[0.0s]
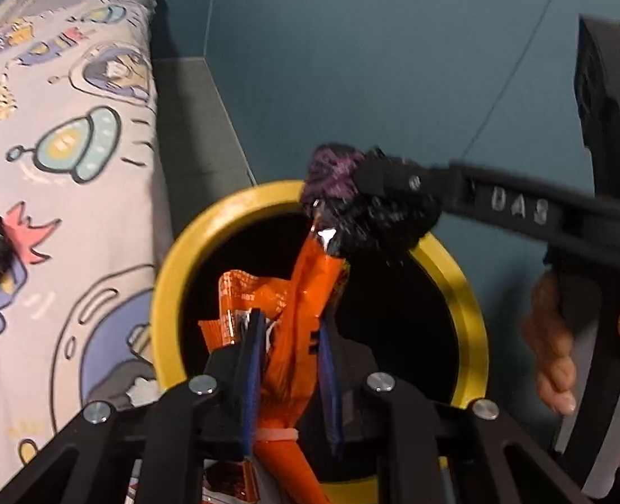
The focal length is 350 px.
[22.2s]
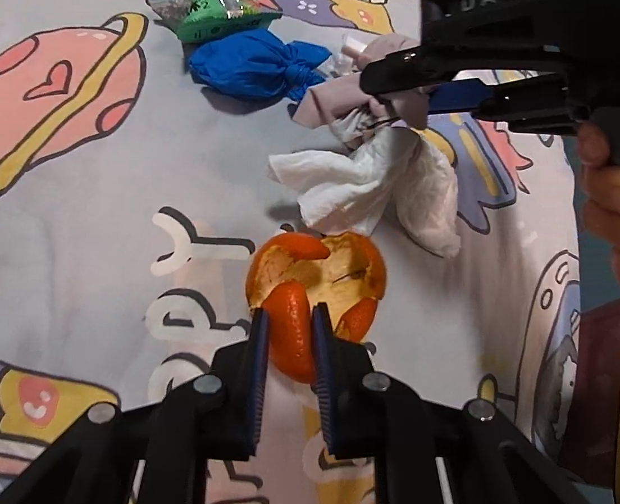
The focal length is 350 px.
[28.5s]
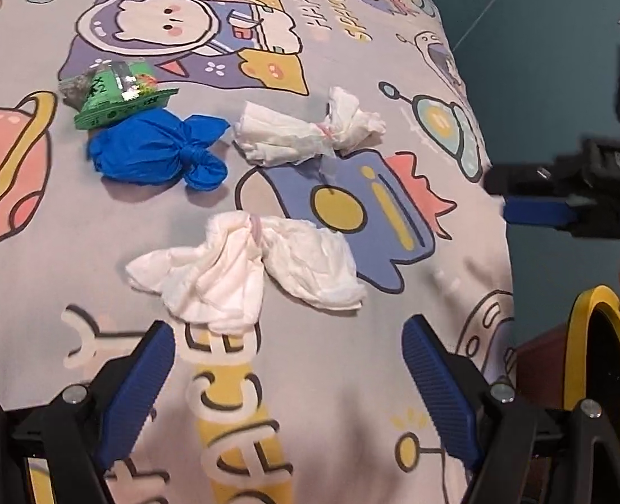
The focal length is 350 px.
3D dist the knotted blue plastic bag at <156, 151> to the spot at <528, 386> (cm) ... 38.2
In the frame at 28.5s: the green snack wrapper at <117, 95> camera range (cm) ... 18.5
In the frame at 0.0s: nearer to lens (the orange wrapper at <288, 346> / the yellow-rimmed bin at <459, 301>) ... orange wrapper
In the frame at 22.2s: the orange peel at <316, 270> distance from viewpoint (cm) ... 15.5
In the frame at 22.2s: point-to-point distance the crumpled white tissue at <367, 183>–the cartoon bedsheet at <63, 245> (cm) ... 15.7
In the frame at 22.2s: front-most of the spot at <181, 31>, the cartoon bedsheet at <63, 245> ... cartoon bedsheet at <63, 245>
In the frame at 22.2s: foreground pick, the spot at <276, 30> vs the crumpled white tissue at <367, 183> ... crumpled white tissue at <367, 183>
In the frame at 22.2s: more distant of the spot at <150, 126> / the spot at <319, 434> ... spot at <150, 126>
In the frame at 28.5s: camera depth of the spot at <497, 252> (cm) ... 33.3
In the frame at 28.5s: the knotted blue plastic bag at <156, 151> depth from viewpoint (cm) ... 18.9
